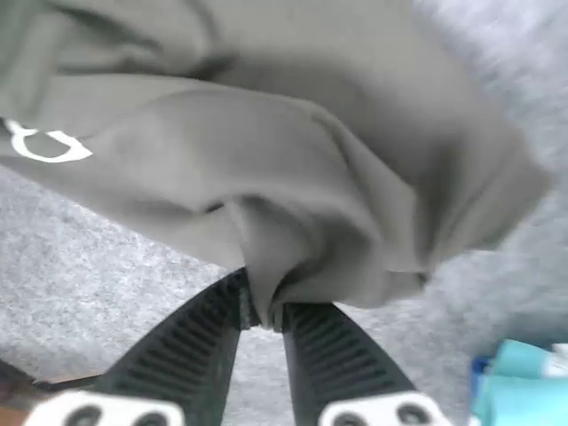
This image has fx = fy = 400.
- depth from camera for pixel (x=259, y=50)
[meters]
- 0.144 m
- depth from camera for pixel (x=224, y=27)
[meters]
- 0.140 m
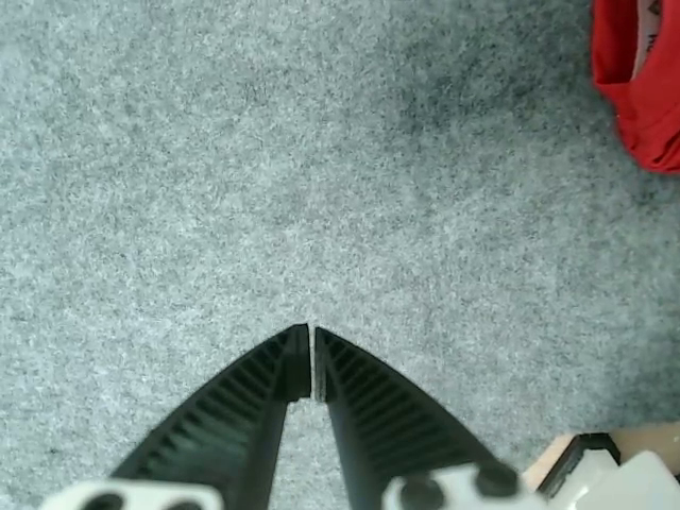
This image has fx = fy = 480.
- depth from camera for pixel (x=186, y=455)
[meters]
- 0.086 m
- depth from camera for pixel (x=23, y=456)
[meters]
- 0.275 m
